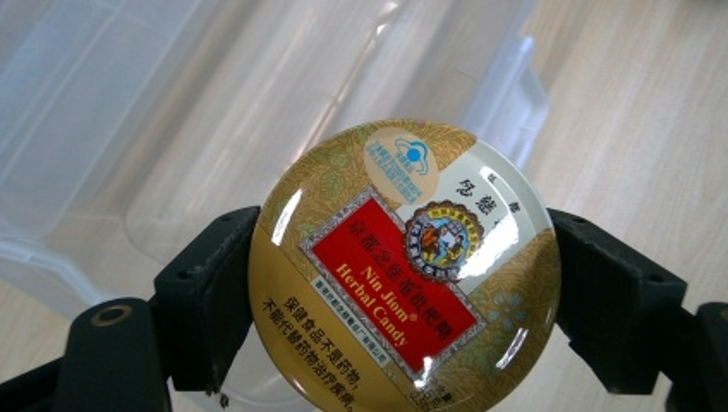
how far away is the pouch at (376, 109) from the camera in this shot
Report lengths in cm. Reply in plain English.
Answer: I'd need a view that shows the pouch, and this one doesn't.
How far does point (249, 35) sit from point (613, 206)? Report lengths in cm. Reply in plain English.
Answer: Between point (613, 206) and point (249, 35), the distance is 27.9cm.
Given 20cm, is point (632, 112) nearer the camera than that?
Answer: nope
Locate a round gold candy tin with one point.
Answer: (404, 265)
